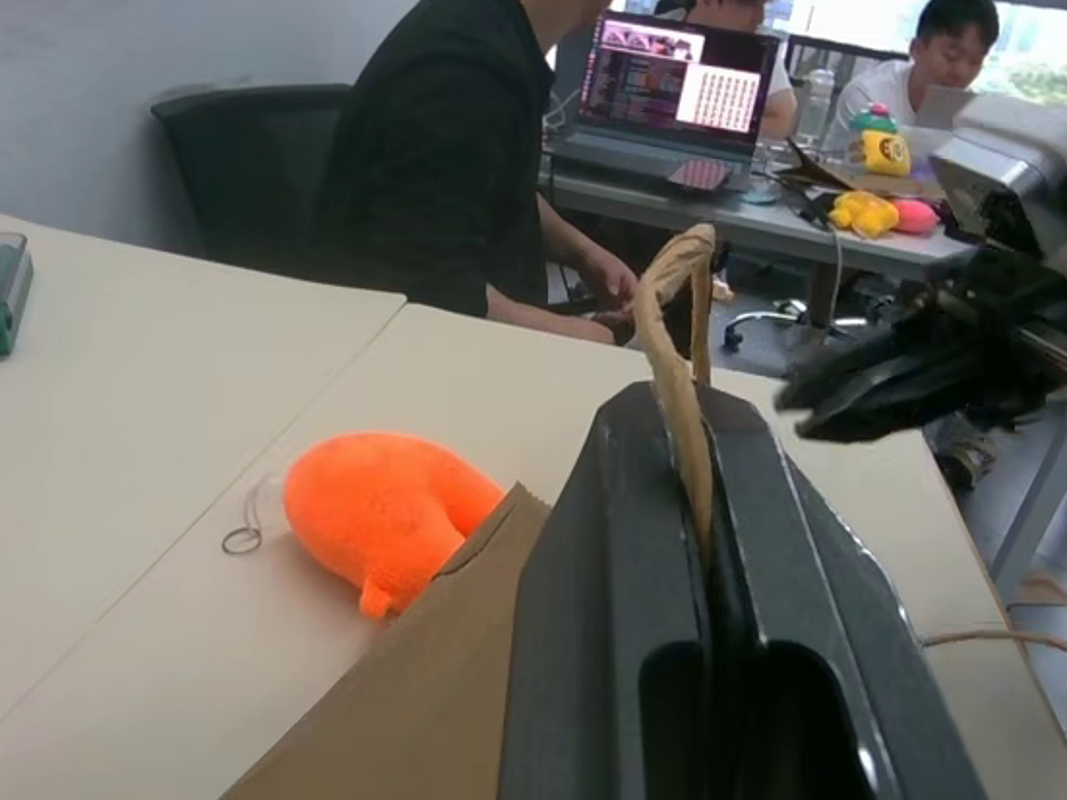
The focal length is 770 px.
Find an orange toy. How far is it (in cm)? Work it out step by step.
Pixel: (380, 504)
Edges: (324, 567), (430, 443)
Span in pixels = √((430 − 324)² + (567 − 443)²) = 163 px
Physical span ≈ 7.6 cm
Distance = focal length × physical span / span in pixels = 770 × 7.6 / 163 = 35.9 cm
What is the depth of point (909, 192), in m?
1.140
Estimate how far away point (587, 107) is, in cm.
127.3
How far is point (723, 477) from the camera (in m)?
0.068
